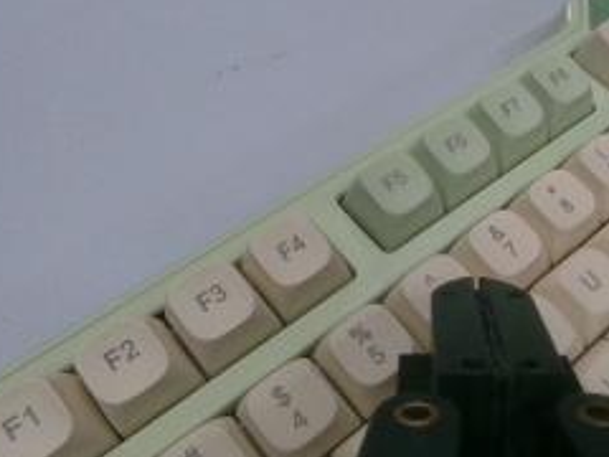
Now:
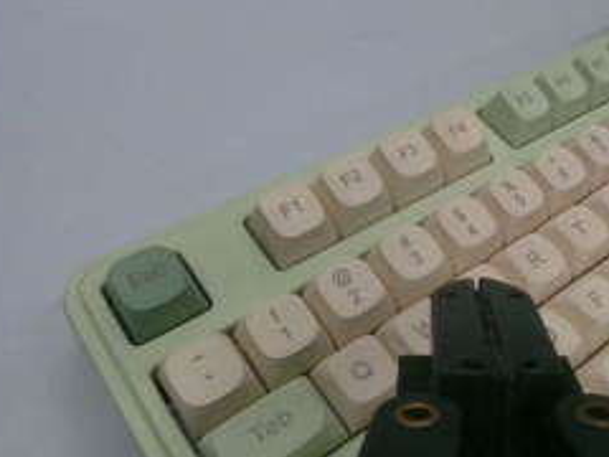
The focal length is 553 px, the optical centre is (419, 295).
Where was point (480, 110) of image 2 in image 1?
[342, 196]
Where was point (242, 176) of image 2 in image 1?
[57, 296]
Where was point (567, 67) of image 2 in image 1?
[461, 121]
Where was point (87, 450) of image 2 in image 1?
out of view
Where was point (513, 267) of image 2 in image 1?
out of view
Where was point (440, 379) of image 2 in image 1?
on the gripper
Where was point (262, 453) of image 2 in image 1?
out of view
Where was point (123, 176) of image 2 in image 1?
out of view
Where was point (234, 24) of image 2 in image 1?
[74, 68]
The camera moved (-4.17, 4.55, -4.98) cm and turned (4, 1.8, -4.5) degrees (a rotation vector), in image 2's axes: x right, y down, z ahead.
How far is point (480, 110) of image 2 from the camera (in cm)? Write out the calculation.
Same point in image 1: (342, 196)
Lens distortion: small
Corrected for the turn = (342, 196) rotated by (-4, -1.8, 4.5) degrees = (332, 229)
Shift in x = 332 − 480 = -148 px
Pixels from centre = 332 − 419 = -87 px
Depth = (focal length × move right − pixels from centre × move ahead) / shift = (553 × (-4.17) − (-87) × (-4.98)) / (-148) = (-2306.01 − 433.26) / (-148) = -2739.27 / (-148) = 18.5 cm
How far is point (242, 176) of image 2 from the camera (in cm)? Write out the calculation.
Same point in image 1: (57, 296)
Lens distortion: small
Corrected for the turn = (57, 296) rotated by (-4, -1.8, 4.5) degrees = (31, 305)
Shift in x = 31 − 242 = -211 px
Pixels from centre = 31 − 419 = -388 px
Depth = (focal length × move right − pixels from centre × move ahead) / shift = (553 × (-4.17) − (-388) × (-4.98)) / (-211) = (-2306.01 − 1932.24) / (-211) = -4238.25 / (-211) = 20.1 cm
